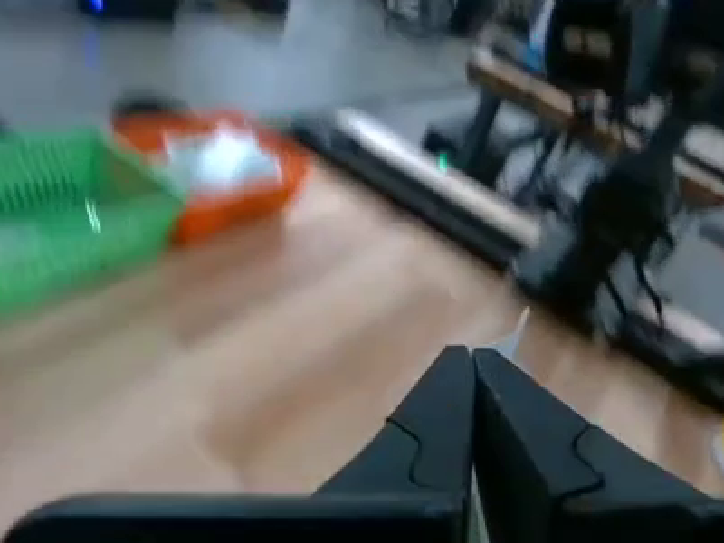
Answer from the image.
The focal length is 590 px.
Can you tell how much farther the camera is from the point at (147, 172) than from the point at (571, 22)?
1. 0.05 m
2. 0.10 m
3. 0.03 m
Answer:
2.
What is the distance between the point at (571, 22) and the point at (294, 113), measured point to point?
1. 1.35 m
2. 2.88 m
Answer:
2.
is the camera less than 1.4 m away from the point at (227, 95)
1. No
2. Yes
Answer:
1.
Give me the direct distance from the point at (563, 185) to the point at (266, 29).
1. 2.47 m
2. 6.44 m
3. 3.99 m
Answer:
1.
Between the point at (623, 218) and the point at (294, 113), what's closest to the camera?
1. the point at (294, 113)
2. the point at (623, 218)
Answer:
2.
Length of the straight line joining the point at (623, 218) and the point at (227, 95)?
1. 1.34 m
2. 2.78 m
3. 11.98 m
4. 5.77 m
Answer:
2.
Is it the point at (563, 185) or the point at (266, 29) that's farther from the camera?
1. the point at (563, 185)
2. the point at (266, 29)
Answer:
2.
